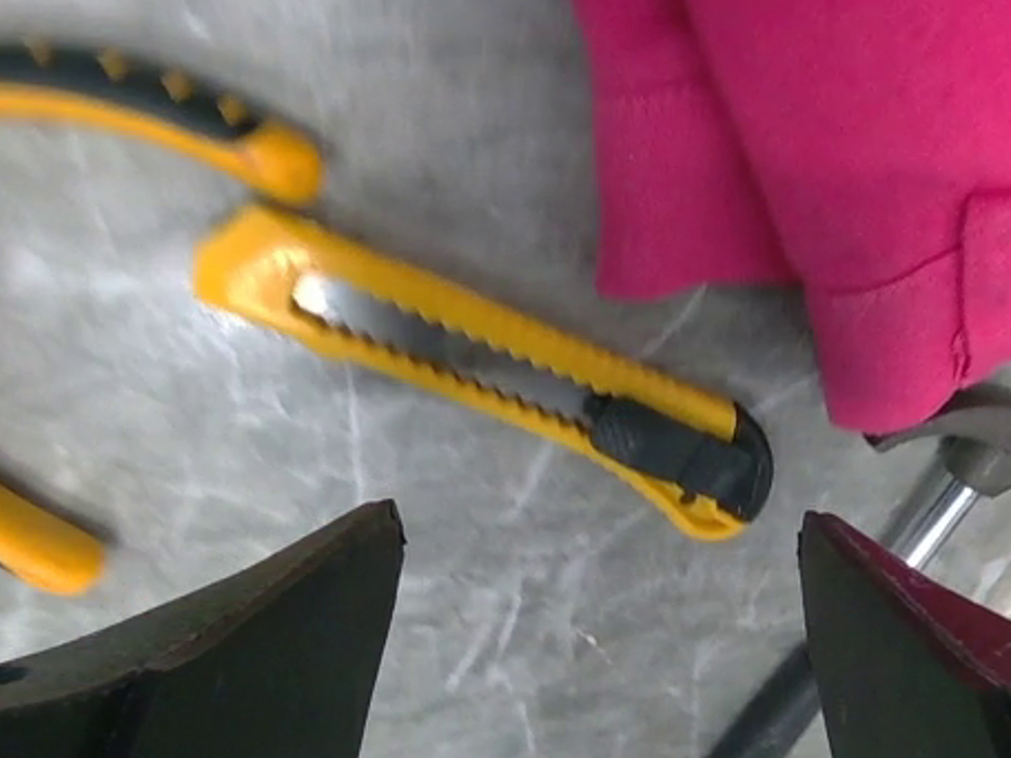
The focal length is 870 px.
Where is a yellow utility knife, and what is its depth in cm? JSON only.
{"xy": [273, 269], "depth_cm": 15.9}
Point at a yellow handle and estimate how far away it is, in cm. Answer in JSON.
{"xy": [38, 546], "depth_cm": 17.7}
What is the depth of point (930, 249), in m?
0.161
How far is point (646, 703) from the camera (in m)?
0.239
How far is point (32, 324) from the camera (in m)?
0.166
